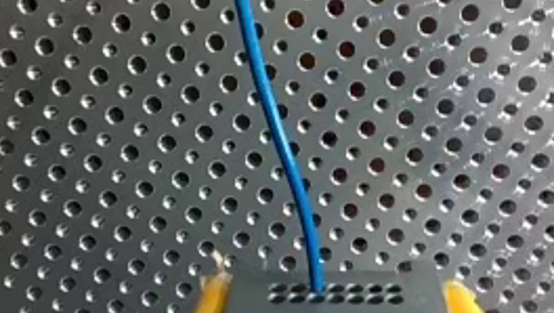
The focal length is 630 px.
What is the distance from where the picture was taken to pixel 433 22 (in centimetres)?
30.4

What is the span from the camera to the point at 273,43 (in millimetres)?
311

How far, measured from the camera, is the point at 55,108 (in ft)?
1.091

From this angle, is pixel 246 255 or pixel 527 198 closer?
pixel 527 198

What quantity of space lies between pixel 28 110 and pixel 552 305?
29.4 cm

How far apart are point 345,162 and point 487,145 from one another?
7.3 centimetres

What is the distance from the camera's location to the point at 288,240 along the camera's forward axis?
33.6cm

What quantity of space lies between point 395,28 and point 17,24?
0.180m

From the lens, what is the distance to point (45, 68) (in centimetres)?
32.5

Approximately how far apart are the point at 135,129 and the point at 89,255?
7.6cm

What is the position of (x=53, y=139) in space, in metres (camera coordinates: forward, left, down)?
(0.333, 0.113, -0.008)

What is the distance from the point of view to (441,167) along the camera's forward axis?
322mm

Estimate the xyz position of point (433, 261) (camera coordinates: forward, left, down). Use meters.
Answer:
(0.333, -0.084, 0.056)

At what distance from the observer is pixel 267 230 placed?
335 mm

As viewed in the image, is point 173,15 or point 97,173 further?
point 97,173

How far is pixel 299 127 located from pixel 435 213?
8.5cm

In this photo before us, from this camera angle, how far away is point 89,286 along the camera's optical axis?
35.3cm

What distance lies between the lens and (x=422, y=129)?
1.032ft

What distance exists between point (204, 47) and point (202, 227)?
0.307 feet

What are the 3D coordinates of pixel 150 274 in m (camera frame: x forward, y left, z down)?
(0.348, 0.069, 0.064)
